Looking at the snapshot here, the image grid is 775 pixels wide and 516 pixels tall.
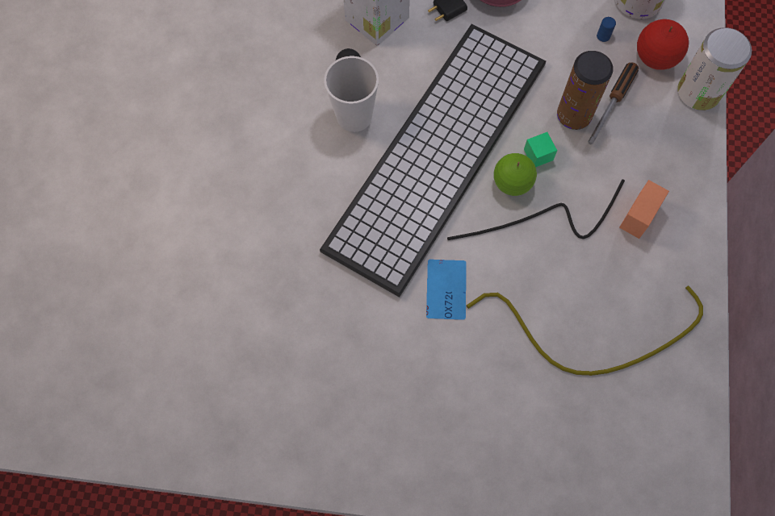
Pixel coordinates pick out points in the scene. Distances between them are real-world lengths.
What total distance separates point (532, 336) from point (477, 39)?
466 millimetres

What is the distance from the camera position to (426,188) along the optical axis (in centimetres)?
121.8

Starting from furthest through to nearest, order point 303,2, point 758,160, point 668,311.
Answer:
point 758,160, point 303,2, point 668,311

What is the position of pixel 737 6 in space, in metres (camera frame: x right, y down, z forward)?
(0.995, -0.715, 2.429)

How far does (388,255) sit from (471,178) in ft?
0.555

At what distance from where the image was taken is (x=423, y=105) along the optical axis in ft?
4.146

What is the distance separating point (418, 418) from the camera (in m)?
1.124

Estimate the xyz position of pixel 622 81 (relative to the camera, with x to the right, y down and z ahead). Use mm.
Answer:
(349, -262, 1272)

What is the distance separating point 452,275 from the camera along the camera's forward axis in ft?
3.906

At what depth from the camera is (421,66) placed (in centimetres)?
130.6

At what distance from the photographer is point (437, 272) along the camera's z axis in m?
1.192

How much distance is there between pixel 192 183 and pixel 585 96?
0.571 metres

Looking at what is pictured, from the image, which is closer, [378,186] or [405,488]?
[405,488]

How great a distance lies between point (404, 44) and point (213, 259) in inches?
17.46

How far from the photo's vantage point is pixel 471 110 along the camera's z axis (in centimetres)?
126.0

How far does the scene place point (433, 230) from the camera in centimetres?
119.9

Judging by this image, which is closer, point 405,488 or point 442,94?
point 405,488
